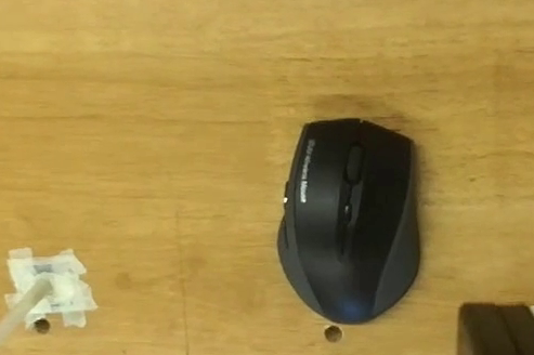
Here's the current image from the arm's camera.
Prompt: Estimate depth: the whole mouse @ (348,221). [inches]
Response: 14.6 in

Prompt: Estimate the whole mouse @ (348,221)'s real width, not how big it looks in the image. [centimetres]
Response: 6.7 cm

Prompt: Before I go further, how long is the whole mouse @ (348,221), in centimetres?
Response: 10.2 cm

